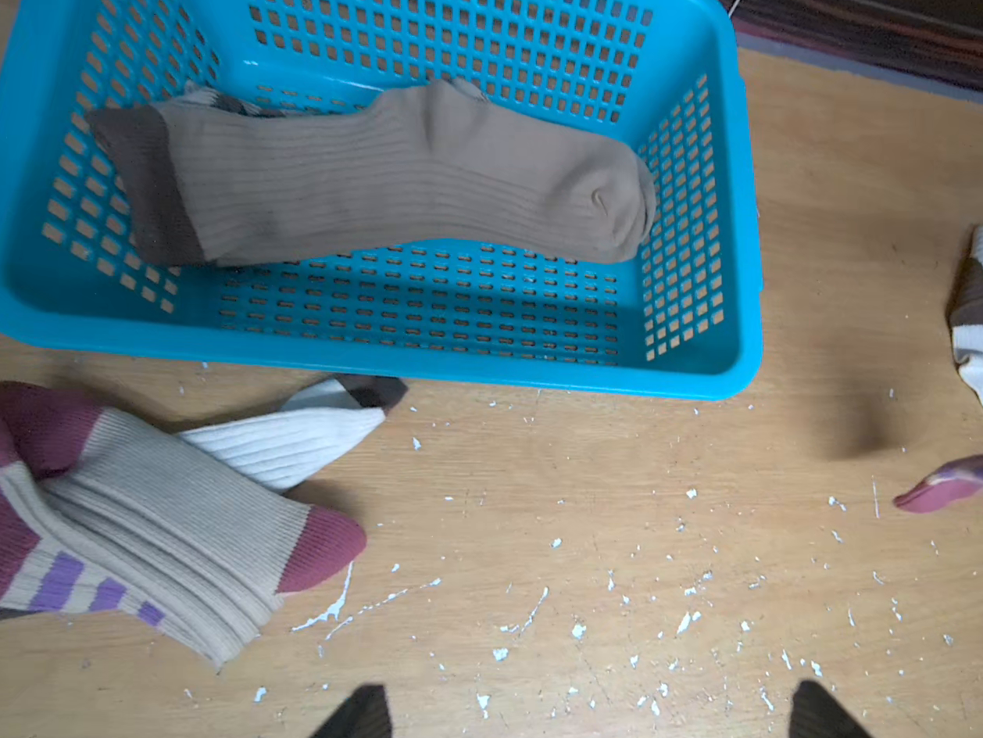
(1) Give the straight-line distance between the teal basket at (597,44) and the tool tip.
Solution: roughly 15.0 inches
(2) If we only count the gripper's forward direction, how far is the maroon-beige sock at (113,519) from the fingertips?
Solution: Looks like 5.4 inches.
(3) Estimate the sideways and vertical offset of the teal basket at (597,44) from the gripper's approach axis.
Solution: Shift 0.8 inches right and 5.2 inches up.
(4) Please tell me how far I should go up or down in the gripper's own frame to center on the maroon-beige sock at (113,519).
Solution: Move the gripper 2.7 inches down.
